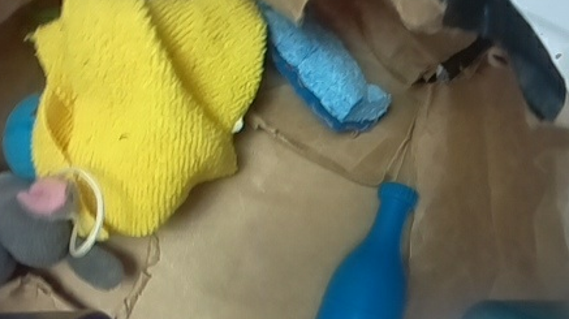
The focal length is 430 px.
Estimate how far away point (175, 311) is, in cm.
18.7
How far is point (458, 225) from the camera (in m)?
0.166
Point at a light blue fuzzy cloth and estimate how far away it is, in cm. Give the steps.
Position in the image: (324, 73)
Opposite edges: (259, 1), (371, 126)
Span in pixels = √((371 - 259)² + (126 - 1)²) = 168 px
Actual span ≈ 7.0 cm
Depth = focal length · actual span / span in pixels = 430 · 7.0 / 168 = 17.9 cm
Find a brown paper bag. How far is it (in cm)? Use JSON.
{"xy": [272, 249], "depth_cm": 19.1}
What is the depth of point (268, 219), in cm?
19.2
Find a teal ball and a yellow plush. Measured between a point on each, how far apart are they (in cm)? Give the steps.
Teal ball: pixel (21, 132), depth ≈ 15.5 cm
Yellow plush: pixel (142, 93), depth ≈ 14.0 cm
Gap in the image plane ≈ 5.2 cm
Depth gap = 15.5 - 14.0 = 1.5 cm
Straight-line distance = √(gap in the image plane² + depth gap²) = √(5.2² + 1.5²) = 5.4 cm
